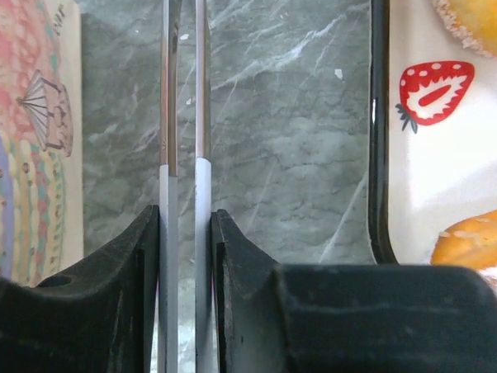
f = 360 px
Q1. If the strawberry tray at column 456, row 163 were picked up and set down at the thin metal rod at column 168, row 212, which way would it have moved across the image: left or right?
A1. left

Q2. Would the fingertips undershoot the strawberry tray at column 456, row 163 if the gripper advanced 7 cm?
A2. nope

